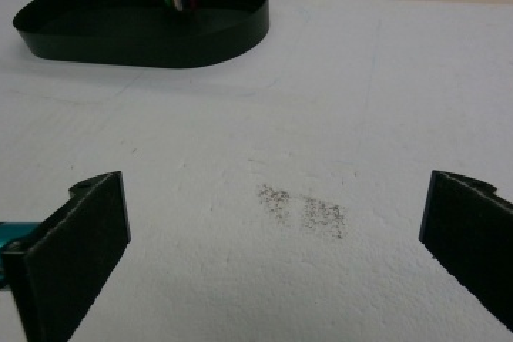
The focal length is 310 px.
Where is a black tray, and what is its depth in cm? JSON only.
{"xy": [57, 19], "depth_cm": 40.4}
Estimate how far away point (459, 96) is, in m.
0.222
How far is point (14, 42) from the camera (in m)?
0.380
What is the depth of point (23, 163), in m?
0.227
